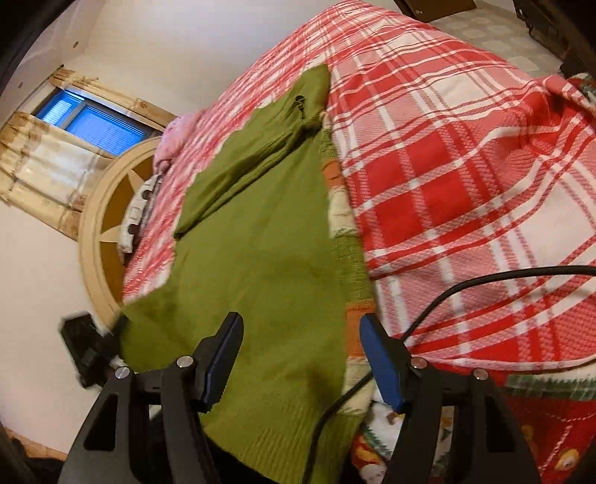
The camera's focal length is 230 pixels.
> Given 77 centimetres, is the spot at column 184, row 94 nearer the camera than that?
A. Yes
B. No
B. No
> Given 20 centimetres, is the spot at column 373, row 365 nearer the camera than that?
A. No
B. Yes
B. Yes
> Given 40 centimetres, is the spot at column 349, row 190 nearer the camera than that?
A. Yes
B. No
A. Yes
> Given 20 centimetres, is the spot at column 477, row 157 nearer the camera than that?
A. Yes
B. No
A. Yes
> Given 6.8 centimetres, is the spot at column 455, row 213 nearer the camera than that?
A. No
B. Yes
A. No
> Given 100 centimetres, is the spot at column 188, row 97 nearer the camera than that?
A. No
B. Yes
A. No
